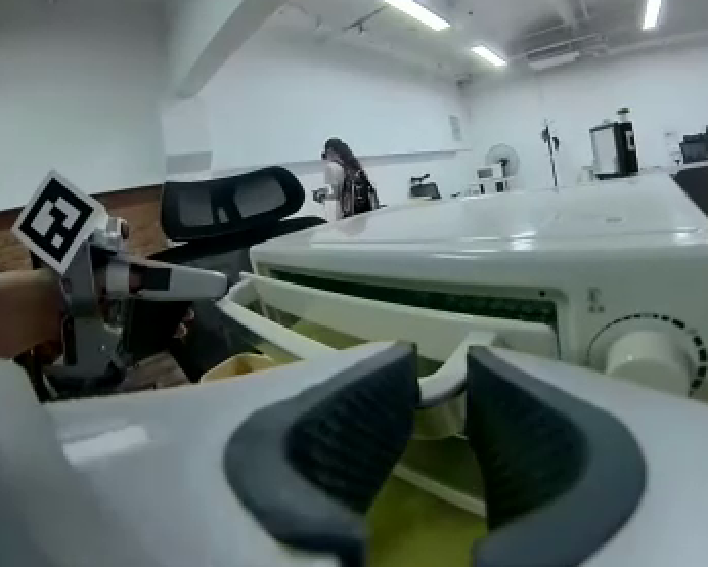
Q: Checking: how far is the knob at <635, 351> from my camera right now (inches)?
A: 3.9
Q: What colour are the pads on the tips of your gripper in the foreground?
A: Dark grey
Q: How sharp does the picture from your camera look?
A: It is rather soft and slightly blurry, without much fine detail.
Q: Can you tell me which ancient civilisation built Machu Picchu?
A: Machu Picchu was built by the Inca in the fifteenth century.
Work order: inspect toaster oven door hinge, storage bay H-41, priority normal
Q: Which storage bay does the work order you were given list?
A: H-41
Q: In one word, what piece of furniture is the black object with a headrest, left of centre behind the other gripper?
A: Chair
